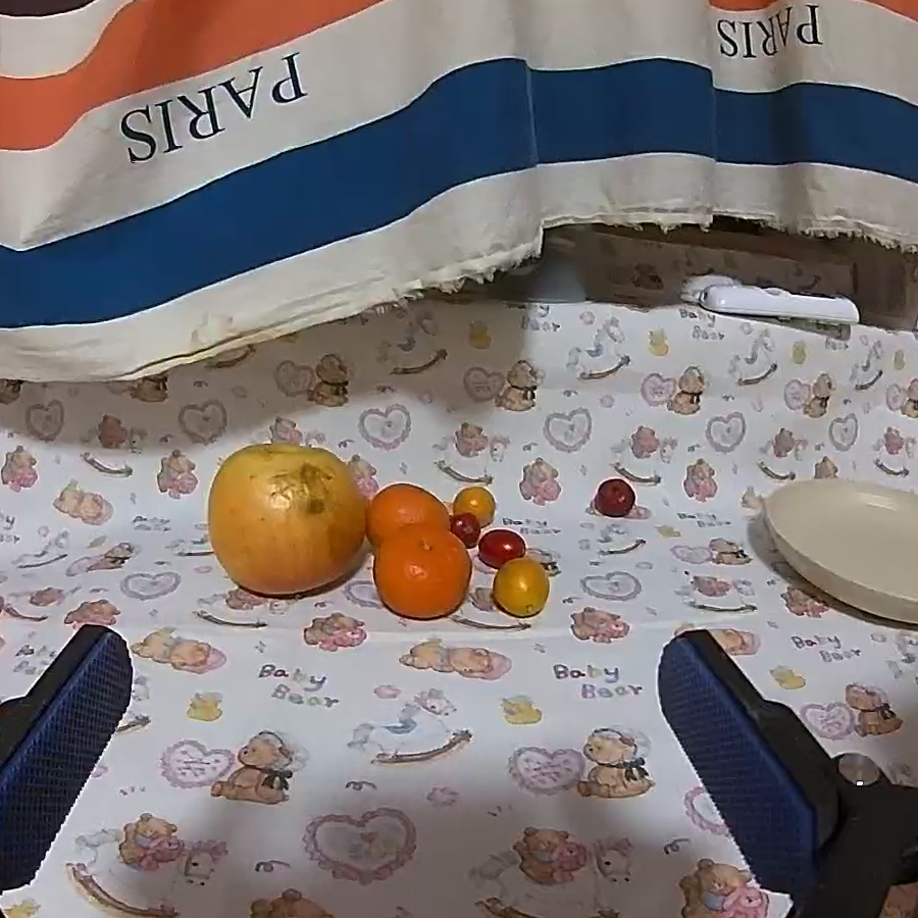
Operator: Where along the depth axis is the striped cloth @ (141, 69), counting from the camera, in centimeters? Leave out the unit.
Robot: 30.8
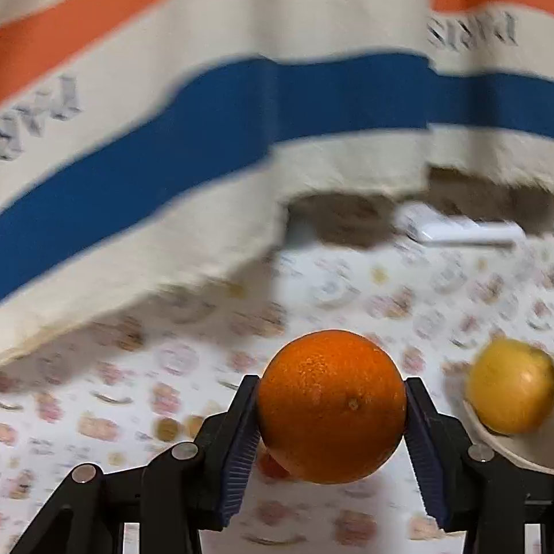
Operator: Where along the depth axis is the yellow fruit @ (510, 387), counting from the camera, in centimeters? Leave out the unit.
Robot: 25.0
